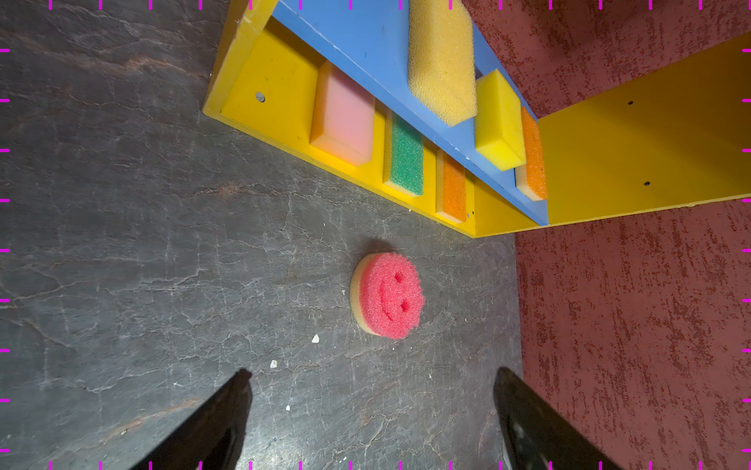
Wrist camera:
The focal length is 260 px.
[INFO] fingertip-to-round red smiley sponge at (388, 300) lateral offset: right 2.3 cm
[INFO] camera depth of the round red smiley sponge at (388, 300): 32.7 cm
